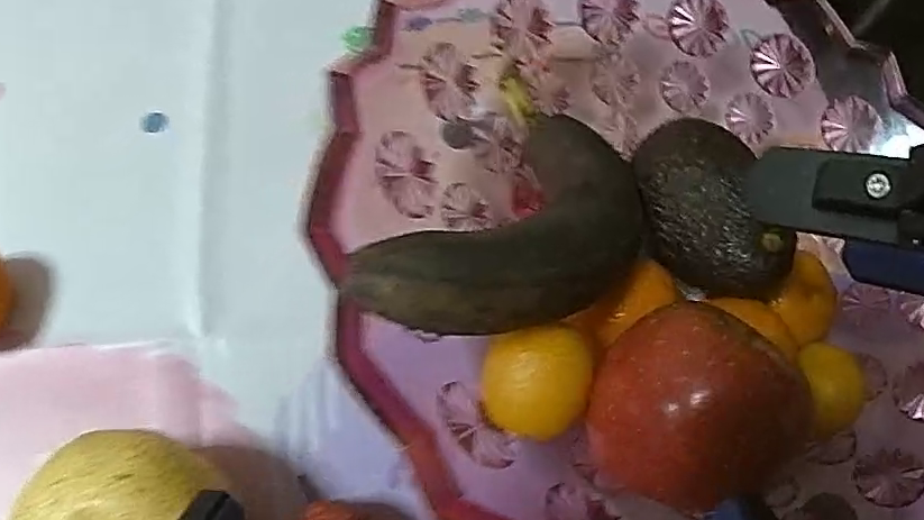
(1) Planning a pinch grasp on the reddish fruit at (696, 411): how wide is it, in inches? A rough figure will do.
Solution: roughly 2 in
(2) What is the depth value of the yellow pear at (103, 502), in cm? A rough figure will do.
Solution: roughly 16 cm
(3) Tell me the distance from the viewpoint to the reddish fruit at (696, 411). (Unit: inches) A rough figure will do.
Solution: roughly 7 in
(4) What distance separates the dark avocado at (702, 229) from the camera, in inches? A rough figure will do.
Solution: roughly 9 in
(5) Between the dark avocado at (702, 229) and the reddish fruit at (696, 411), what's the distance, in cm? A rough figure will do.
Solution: roughly 8 cm
